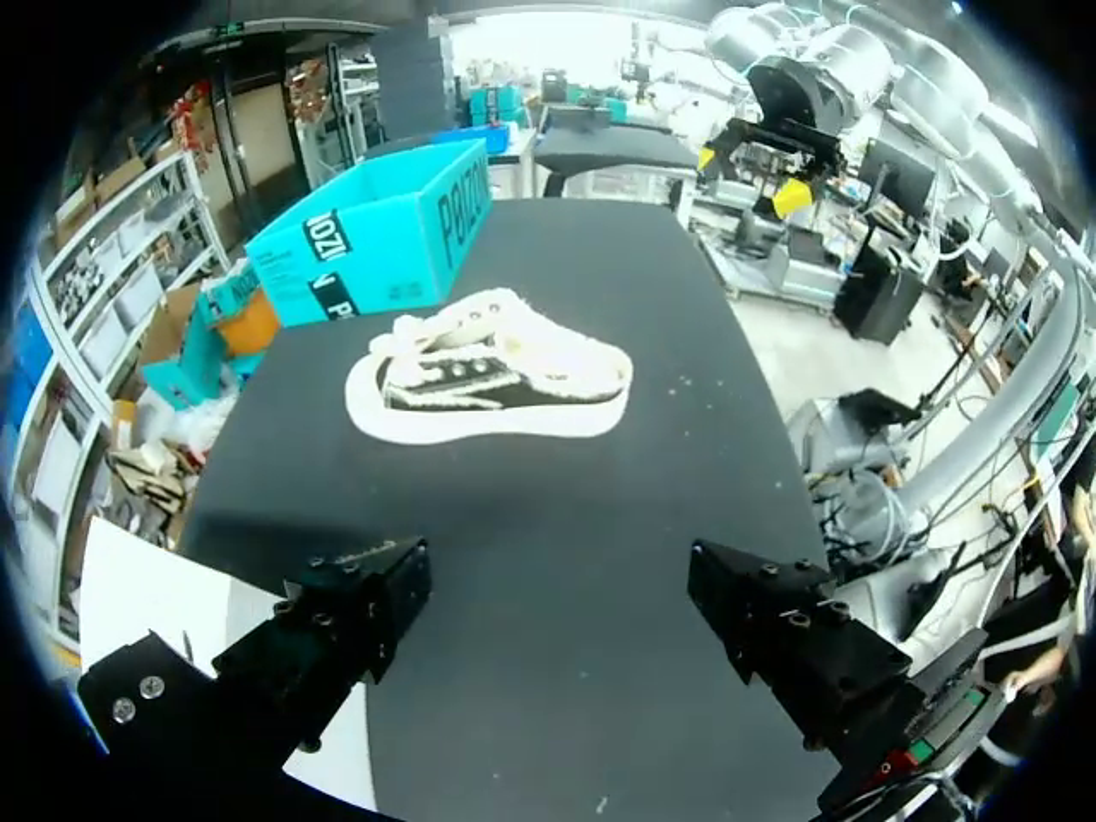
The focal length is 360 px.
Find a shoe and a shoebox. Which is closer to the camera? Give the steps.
Shoe: pixel (485, 367), depth ≈ 24.8 cm
Shoebox: pixel (379, 240), depth ≈ 34.1 cm
Depths: 24.8 < 34.1
Closer: shoe
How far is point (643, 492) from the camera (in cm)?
28.4
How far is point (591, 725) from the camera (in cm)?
17.8
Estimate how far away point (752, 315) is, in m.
1.66
